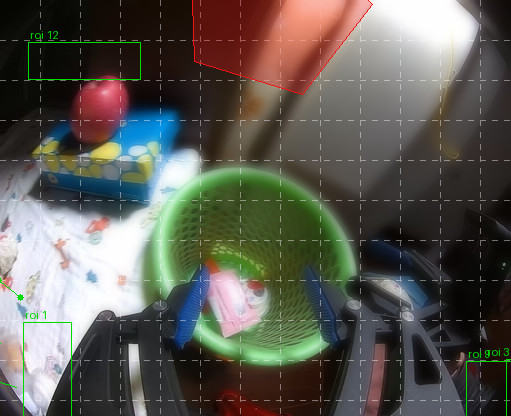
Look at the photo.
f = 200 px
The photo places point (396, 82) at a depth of 0.344 m.
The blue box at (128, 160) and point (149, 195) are 0.070 m apart.
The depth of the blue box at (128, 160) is 0.182 m.
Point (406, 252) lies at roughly 0.178 m from the camera.
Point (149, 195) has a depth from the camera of 0.243 m.
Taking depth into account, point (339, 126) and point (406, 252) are 0.449 m apart.
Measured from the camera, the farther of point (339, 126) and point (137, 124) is point (339, 126).
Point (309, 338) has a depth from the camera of 0.186 m.
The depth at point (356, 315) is 0.069 m.
